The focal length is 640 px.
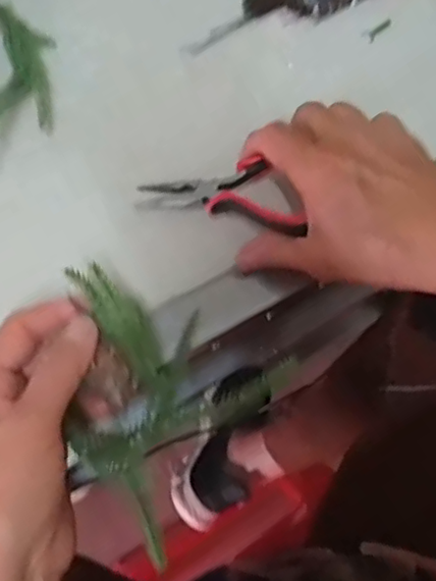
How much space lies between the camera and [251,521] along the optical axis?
0.84 meters

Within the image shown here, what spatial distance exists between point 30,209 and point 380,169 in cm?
21.4

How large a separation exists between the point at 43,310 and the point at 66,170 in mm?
121

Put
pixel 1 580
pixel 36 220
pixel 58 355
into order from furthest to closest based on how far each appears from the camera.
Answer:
pixel 36 220, pixel 58 355, pixel 1 580

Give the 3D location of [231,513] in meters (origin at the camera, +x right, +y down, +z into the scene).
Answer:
(0.018, 0.290, 0.857)

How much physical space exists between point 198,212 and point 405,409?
311mm

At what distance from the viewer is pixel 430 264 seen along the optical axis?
30.8cm

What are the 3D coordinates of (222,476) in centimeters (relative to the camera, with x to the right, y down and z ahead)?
(0.6, 23.5, 83.0)

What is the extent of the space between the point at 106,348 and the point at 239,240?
0.12m

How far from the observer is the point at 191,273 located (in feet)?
1.26

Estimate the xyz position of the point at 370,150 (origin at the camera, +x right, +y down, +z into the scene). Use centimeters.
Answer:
(7.9, -7.3, 32.9)

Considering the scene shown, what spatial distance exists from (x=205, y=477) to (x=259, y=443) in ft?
0.30

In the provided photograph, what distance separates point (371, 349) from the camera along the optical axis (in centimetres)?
62.0

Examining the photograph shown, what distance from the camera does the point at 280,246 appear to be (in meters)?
0.36

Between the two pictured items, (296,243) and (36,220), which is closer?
(296,243)

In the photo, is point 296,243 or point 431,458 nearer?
point 296,243

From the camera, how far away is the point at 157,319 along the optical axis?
1.242ft

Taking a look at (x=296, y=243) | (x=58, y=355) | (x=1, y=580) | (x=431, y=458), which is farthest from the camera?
(x=431, y=458)

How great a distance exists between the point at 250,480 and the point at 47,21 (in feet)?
1.92

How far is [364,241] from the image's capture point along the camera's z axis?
31.7 cm

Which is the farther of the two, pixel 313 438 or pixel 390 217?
pixel 313 438

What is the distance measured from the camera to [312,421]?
759 millimetres

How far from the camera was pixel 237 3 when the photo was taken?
432mm
